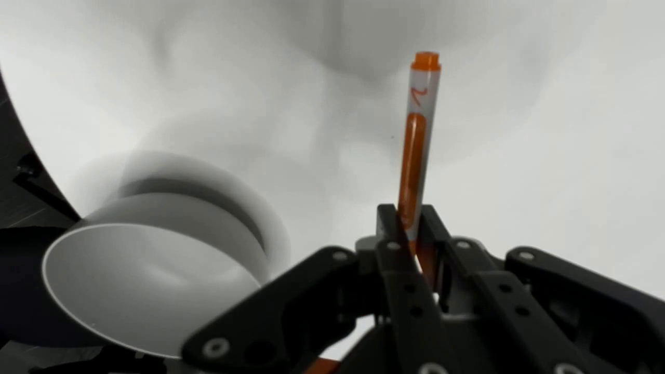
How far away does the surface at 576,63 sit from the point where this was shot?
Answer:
23.2 centimetres.
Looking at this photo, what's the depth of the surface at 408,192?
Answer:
15.6 centimetres.
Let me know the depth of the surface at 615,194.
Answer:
29.4 centimetres.
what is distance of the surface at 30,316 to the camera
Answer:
105.0 centimetres.
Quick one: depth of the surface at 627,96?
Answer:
24.4 centimetres.
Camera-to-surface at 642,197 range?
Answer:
29.4 centimetres.
